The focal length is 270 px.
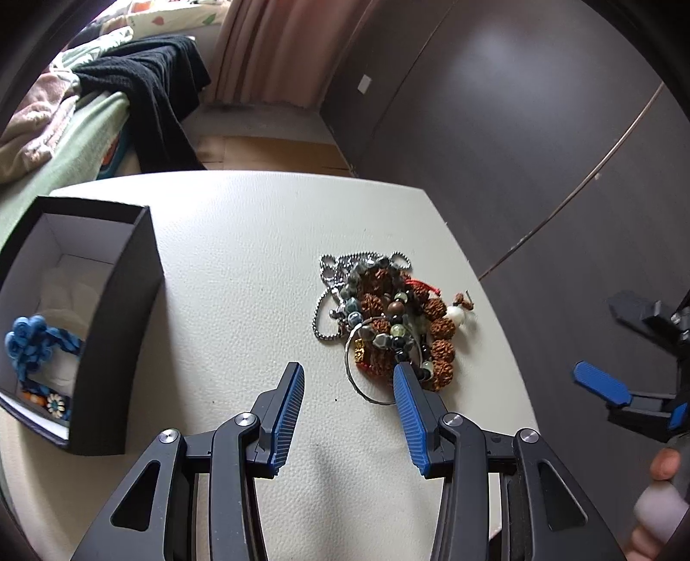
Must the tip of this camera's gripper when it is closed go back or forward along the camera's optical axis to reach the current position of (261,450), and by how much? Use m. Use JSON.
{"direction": "back", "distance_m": 0.063}

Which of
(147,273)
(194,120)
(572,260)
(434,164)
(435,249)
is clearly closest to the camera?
(147,273)

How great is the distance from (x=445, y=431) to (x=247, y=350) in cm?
11.2

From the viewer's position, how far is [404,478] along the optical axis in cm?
13.2

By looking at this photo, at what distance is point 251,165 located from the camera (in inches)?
34.60

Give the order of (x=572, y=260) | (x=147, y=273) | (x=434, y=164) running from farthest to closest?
(x=434, y=164) > (x=572, y=260) > (x=147, y=273)

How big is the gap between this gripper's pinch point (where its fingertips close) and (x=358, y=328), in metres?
0.027

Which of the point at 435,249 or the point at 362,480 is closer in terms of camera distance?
the point at 362,480

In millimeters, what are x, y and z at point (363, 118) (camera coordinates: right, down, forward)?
(72, -792, 962)

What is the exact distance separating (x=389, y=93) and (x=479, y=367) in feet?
3.432

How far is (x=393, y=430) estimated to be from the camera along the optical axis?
0.484 feet

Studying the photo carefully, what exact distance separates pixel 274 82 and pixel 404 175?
97.3cm

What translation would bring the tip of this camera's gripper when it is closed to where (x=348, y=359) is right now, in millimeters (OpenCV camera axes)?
(1, 2, 32)

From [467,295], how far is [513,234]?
405 millimetres

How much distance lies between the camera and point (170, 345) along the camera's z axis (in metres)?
0.124

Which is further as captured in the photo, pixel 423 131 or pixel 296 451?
pixel 423 131

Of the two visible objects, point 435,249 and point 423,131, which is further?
point 423,131

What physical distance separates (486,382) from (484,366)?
1.5 centimetres

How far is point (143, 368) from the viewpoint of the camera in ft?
0.362

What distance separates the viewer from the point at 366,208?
0.803 feet

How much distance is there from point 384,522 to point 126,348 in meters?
0.169

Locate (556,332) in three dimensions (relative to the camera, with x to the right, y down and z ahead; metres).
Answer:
(0.439, 0.068, 0.426)

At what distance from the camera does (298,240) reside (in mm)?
195

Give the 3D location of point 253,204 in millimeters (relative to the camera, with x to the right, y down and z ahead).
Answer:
(-76, -78, 196)

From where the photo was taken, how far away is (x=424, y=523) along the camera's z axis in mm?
118

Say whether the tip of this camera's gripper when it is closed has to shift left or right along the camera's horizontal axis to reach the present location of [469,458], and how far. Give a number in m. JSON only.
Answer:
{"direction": "right", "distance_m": 0.034}

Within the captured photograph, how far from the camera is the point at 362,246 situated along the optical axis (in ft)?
0.710
